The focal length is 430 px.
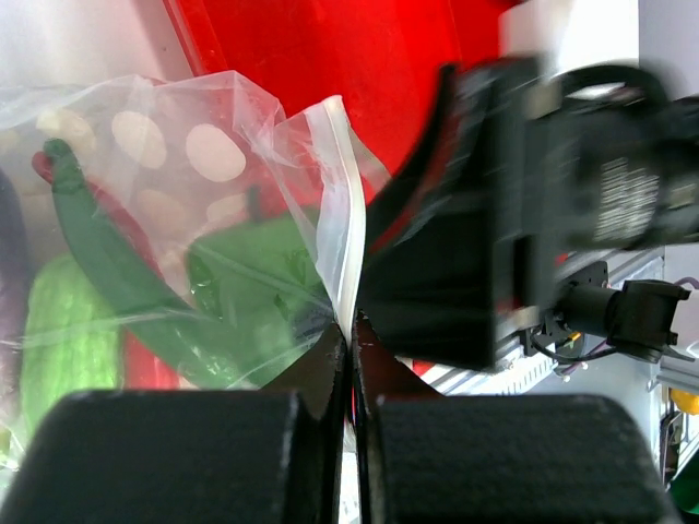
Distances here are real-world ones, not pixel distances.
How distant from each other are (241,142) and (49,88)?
0.11 meters

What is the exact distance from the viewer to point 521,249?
0.443 feet

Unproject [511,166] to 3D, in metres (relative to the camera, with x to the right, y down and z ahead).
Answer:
(0.044, -0.026, 0.119)

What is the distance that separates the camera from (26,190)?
0.770 ft

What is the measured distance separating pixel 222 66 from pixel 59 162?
0.12 metres

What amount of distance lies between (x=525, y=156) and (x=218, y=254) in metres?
0.22

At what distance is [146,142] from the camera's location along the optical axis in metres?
0.27

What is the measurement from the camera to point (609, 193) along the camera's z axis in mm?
138

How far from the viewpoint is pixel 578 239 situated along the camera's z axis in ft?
0.46

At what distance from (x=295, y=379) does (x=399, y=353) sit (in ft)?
0.25

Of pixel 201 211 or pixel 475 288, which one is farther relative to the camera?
pixel 201 211

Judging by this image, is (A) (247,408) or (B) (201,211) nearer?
(A) (247,408)

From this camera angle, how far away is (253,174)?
289 mm

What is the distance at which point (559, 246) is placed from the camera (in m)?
0.14

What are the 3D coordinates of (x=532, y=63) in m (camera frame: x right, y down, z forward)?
(0.048, -0.052, 0.112)

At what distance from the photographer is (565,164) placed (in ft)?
0.42

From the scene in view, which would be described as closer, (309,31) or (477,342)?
(477,342)
